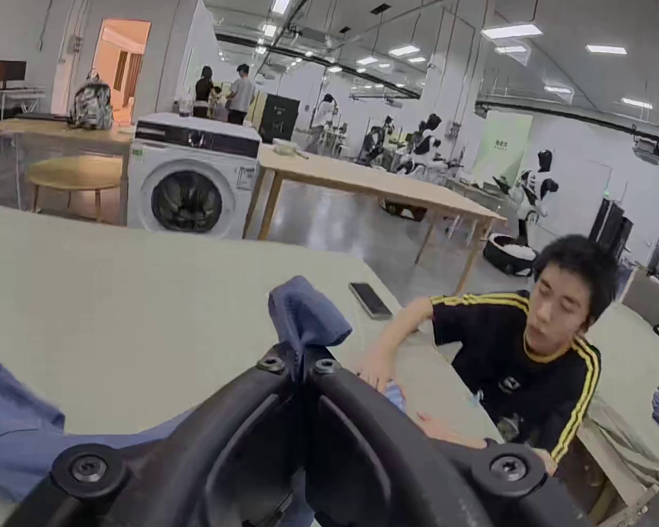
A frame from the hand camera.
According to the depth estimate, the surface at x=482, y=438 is 18.2 inches from the camera.
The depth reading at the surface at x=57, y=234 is 23.5 inches.
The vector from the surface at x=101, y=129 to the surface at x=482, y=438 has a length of 73.9 inches.
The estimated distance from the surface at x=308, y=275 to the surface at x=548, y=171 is 140.9 inches.
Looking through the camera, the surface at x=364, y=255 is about 108.8 inches away.
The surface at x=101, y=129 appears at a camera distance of 43.8 inches.
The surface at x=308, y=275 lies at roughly 33.7 inches from the camera.
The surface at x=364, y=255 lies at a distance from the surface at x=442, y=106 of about 190.9 inches.
